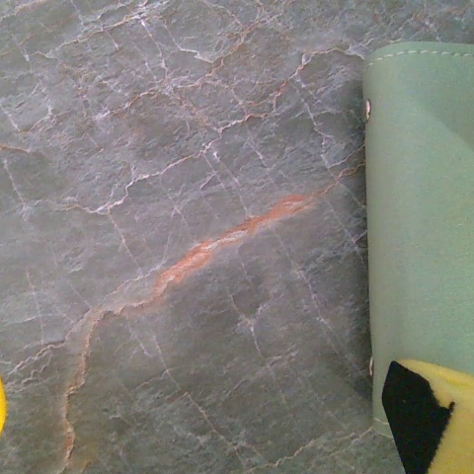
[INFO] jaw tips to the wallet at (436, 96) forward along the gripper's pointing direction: 0.041 m
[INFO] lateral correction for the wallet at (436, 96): Right
